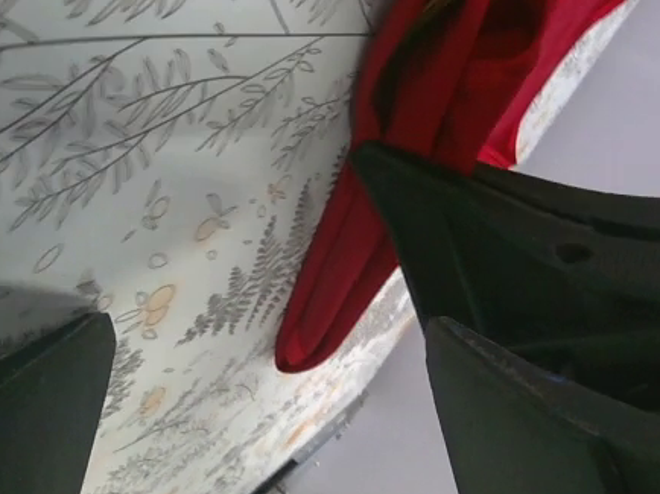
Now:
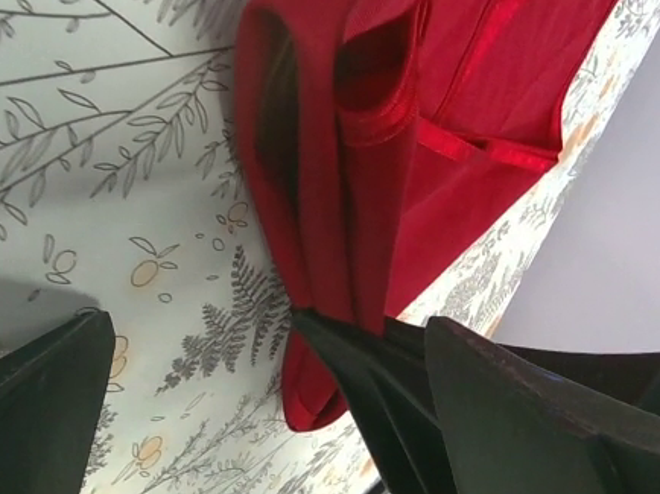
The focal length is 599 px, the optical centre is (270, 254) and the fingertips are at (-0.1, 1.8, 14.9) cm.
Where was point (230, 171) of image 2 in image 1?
[290, 145]
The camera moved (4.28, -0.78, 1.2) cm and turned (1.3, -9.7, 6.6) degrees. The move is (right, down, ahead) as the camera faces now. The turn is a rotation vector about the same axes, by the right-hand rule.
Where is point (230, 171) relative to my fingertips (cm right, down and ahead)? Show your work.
Match in image 1: (290, 145)
Lens distortion: small
Corrected for the turn = (290, 145) rotated by (-1.3, 9.7, -6.6) degrees = (380, 150)
Parallax in x = 380 - 230 = 150 px
Pixels from centre = 380 - 270 = 110 px
Depth = (focal length × move right - pixels from centre × move ahead) / parallax = (599 × 4.28 - 110 × 1.2) / 150 = (2563.72 - 132) / 150 = 2431.72 / 150 = 16.2 cm
Right of the camera = (x - centre x) × depth / focal length = (230 - 270) × 16.2 / 599 = -1.1 cm
Down from the camera = (y - centre y) × depth / focal length = (171 - 254) × 16.2 / 599 = -2.2 cm
Offset = (right, down, depth) - fingertips = (-1.1, -2.2, 16.2) - (-0.1, 1.8, 14.9) = (-1.0, -4.0, 1.3) cm
If I closed now, would that point be between the fingertips? no
